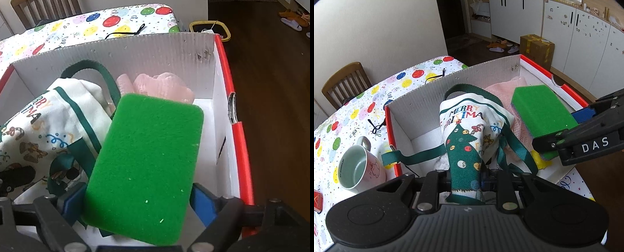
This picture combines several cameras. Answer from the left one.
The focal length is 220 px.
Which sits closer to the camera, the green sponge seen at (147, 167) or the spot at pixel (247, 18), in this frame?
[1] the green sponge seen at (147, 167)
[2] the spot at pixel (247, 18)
1
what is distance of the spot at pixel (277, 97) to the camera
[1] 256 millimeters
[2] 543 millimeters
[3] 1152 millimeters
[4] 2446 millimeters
3
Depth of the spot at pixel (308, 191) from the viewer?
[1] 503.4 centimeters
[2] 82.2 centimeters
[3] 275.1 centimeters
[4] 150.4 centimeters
2
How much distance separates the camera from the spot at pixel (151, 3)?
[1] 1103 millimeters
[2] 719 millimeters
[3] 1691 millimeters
1
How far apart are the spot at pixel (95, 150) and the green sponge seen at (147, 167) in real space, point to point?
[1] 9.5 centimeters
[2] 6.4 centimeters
2
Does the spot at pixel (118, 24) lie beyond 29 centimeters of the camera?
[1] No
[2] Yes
2
